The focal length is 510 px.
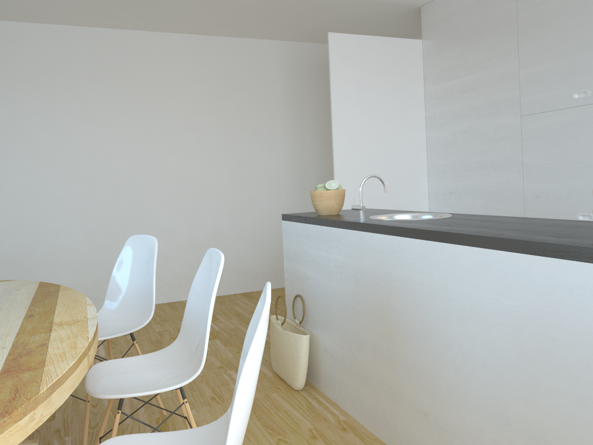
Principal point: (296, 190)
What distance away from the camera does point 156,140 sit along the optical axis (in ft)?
16.7

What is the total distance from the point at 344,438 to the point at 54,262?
3.50 m

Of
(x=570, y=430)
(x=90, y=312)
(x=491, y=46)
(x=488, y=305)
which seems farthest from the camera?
(x=491, y=46)

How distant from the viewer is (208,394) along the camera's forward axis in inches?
111

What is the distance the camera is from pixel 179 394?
206 centimetres

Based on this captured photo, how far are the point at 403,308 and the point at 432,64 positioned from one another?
311 centimetres

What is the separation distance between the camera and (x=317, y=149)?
5786 mm

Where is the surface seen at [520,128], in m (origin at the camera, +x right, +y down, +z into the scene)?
(1.62, -0.44, 3.72)

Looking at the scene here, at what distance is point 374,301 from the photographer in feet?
7.35

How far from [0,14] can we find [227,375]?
3.65 m

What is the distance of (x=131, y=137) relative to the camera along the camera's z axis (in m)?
5.01

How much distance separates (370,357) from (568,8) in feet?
8.53

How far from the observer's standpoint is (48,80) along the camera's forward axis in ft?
15.5

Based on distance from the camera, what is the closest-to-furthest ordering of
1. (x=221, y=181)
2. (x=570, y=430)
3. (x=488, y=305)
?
1. (x=570, y=430)
2. (x=488, y=305)
3. (x=221, y=181)

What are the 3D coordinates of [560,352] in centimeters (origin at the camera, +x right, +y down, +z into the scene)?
(71, 43, 137)

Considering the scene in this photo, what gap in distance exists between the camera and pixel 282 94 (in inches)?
222

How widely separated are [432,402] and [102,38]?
4.43 meters

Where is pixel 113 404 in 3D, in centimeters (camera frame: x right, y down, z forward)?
(-98, 115, 274)

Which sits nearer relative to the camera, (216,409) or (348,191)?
(216,409)

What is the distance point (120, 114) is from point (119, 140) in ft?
0.83

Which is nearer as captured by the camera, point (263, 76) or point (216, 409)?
point (216, 409)

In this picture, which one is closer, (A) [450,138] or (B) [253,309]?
(A) [450,138]

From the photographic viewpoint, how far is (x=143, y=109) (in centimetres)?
505
